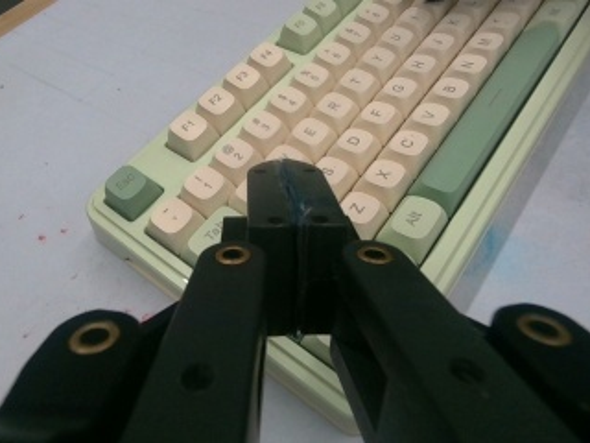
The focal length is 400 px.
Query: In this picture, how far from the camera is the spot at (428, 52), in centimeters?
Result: 19.8 cm
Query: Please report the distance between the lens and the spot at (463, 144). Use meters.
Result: 0.164 m
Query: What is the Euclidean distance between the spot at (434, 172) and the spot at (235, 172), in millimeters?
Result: 78 mm
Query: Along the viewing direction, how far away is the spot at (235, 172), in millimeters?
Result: 162 mm
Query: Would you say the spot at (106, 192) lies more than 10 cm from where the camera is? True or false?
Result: true
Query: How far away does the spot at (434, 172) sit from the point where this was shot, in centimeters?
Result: 15.8 cm
